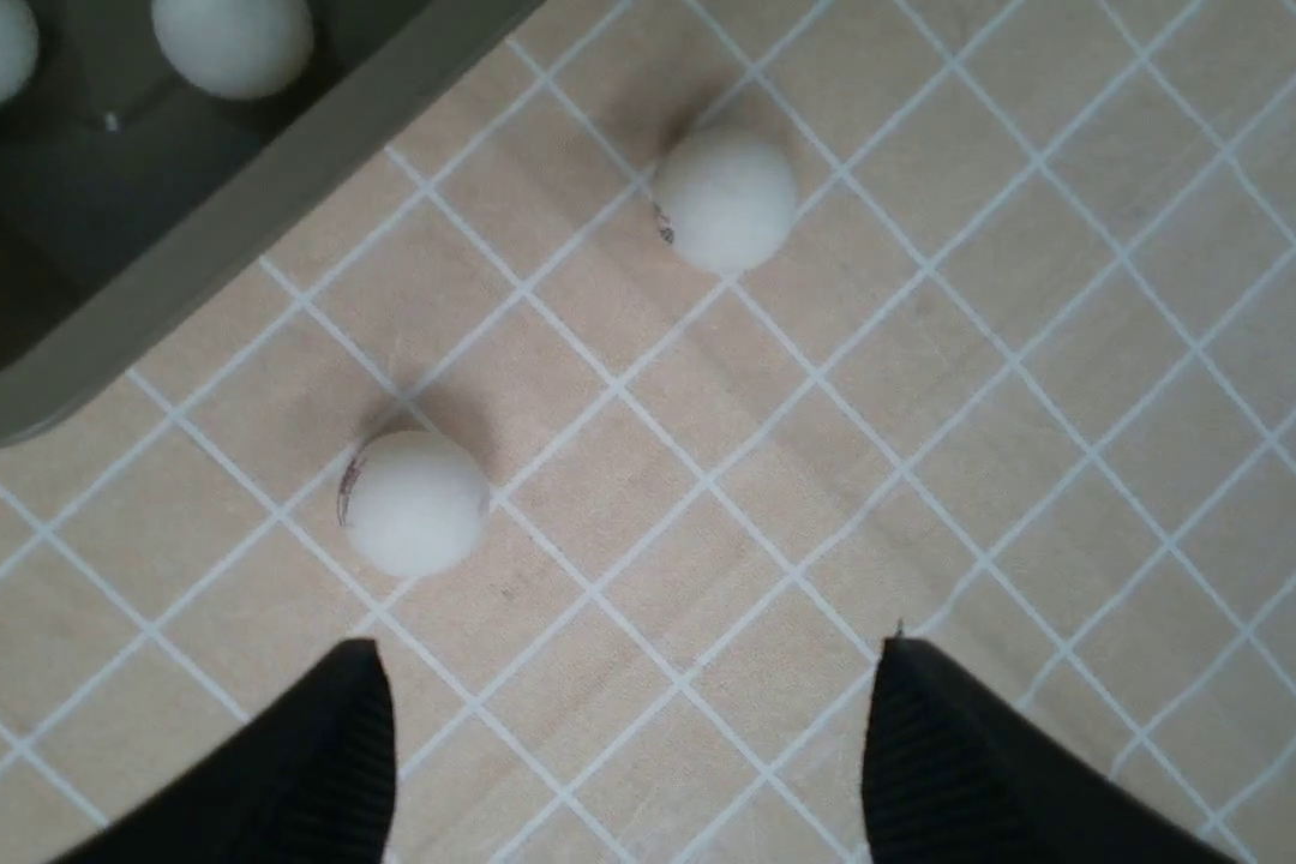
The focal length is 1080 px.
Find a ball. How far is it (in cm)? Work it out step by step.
Position in the image: (725, 184)
Opposite edges: (692, 264), (757, 134)
Size in the image = √((757 − 692)² + (264 − 134)²) = 145 px
Actual size ≈ 3.8 cm
Depth = focal length × actual size / size in the image = 1080 × 3.8 / 145 = 28.3 cm
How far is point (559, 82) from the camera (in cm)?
31.2
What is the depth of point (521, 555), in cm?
31.6
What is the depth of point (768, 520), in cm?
32.6
